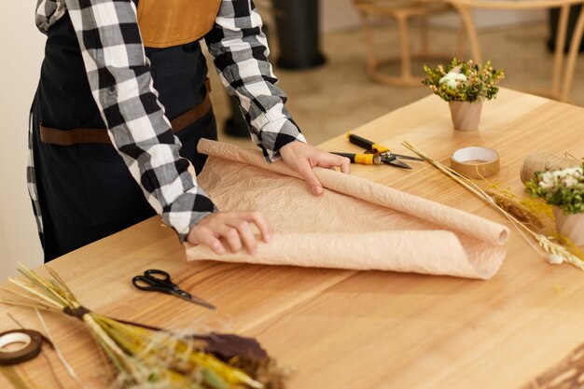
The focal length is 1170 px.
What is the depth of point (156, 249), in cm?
224.9
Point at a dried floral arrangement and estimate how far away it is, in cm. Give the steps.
Pixel: (464, 81)
Opposite edges: (422, 80), (504, 77)
Apparent size = sqrt((504 - 422)**2 + (80 - 77)**2) = 82 px
Physical size ~ 18.2 cm
Distance from the camera = focal length * physical size / apparent size = 1170 * 18.2 / 82 = 259.7 cm
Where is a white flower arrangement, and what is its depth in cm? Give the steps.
Pixel: (560, 188)
Opposite edges: (526, 183), (583, 193)
Apparent size = sqrt((583 - 526)**2 + (193 - 183)**2) = 58 px
Physical size ~ 10.4 cm
Distance from the camera = focal length * physical size / apparent size = 1170 * 10.4 / 58 = 209.8 cm
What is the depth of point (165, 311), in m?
2.06
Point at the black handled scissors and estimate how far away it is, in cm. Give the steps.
Pixel: (165, 286)
Opposite edges: (136, 275), (216, 307)
Apparent size = sqrt((216 - 136)**2 + (307 - 275)**2) = 86 px
Physical size ~ 15.8 cm
Distance from the camera = focal length * physical size / apparent size = 1170 * 15.8 / 86 = 215.0 cm
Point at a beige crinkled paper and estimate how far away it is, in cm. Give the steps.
Pixel: (346, 220)
Opposite edges: (198, 181), (503, 257)
Apparent size = sqrt((503 - 198)**2 + (257 - 181)**2) = 314 px
Physical size ~ 58.2 cm
Distance from the camera = focal length * physical size / apparent size = 1170 * 58.2 / 314 = 216.9 cm
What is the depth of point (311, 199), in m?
2.29
